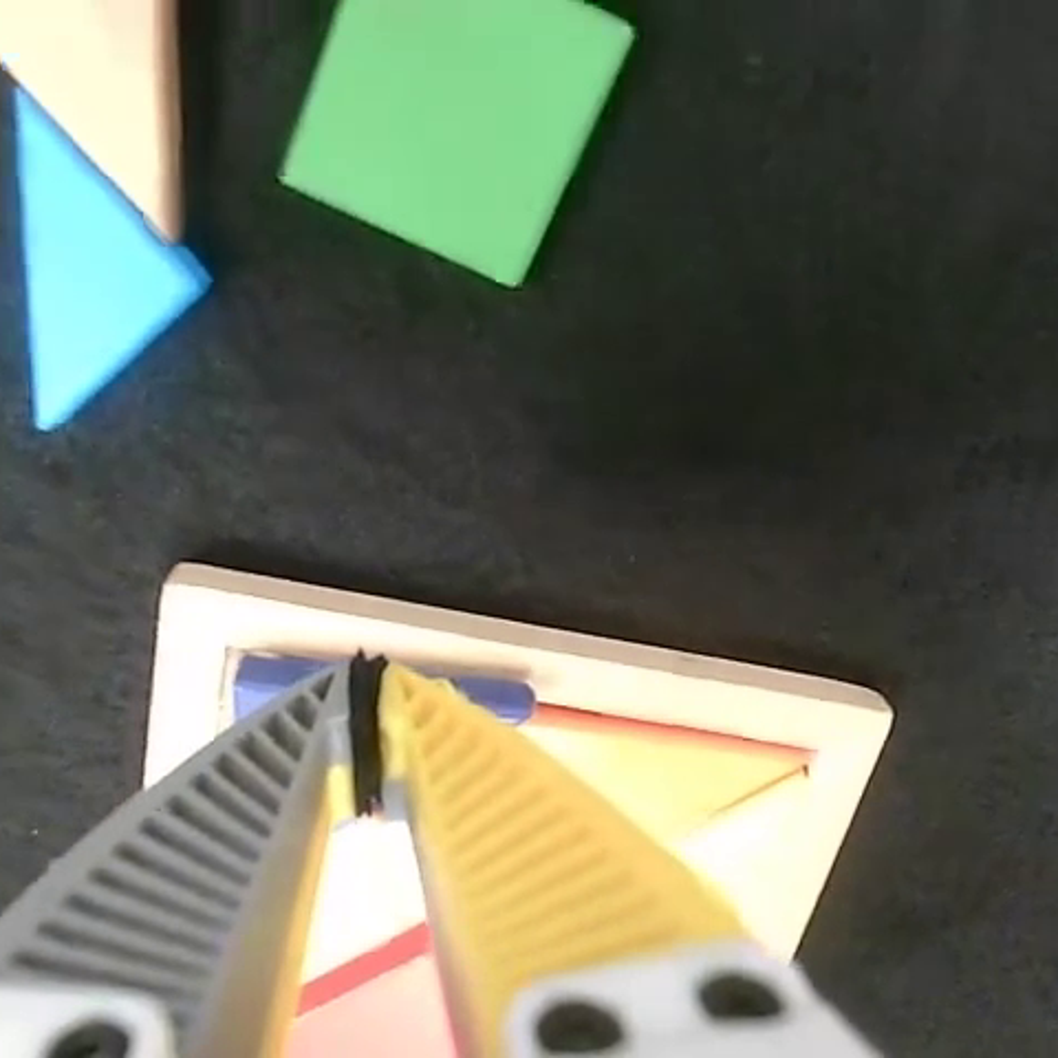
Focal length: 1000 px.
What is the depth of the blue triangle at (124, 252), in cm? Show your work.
Physical size ≈ 2.0 cm
Endpoints: (25, 259), (184, 249)
Size in the image = √((184 - 25)² + (259 - 249)²) = 159 px
Depth = focal length · physical size / size in the image = 1000 · 2.0 / 159 = 12.6 cm
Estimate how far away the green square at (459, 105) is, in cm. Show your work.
Physical size ≈ 3.2 cm
Endpoints: (327, 45), (576, 158)
Size in the image = √((576 - 327)² + (158 - 45)²) = 273 px
Depth = focal length · physical size / size in the image = 1000 · 3.2 / 273 = 11.7 cm
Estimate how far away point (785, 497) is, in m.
0.146
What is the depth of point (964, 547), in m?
0.148
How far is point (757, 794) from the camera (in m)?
0.166
